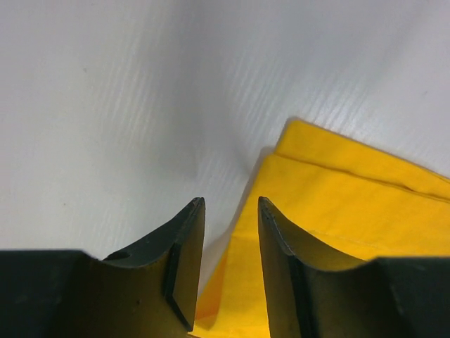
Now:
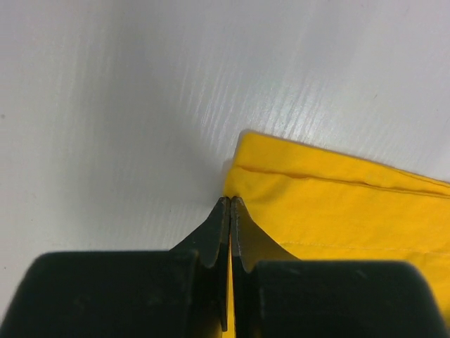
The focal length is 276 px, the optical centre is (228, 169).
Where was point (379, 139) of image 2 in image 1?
[421, 139]
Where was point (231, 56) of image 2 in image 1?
[290, 36]
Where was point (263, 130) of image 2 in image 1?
[308, 113]
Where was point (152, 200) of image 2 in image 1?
[192, 165]
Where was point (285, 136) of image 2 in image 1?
[329, 121]
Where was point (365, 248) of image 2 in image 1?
[390, 251]
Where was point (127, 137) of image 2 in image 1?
[181, 100]
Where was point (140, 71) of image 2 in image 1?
[205, 39]
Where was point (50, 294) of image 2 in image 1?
on the gripper
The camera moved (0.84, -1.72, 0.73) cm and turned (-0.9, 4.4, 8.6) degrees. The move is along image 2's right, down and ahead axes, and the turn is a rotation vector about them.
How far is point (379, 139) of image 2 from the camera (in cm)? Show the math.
Same point in image 1: (421, 139)
Lens distortion: small
Corrected for the turn = (421, 139) rotated by (0.9, -4.4, -8.6) degrees = (385, 110)
Shift in y = 110 - 139 = -29 px
Pixels from centre = 110 - 169 = -59 px
Depth = (focal length * move down - pixels from centre * move ahead) / shift = (276 * (-1.72) - (-59) * 0.73) / (-29) = (-474.72 - (-43.07)) / (-29) = -431.65 / (-29) = 14.9 cm
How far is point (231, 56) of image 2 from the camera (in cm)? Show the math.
Same point in image 1: (290, 36)
Lens distortion: small
Corrected for the turn = (290, 36) rotated by (0.9, -4.4, -8.6) degrees = (248, 26)
Shift in y = 26 - 56 = -30 px
Pixels from centre = 26 - 169 = -143 px
Depth = (focal length * move down - pixels from centre * move ahead) / shift = (276 * (-1.72) - (-143) * 0.73) / (-30) = (-474.72 - (-104.39)) / (-30) = -370.33 / (-30) = 12.3 cm
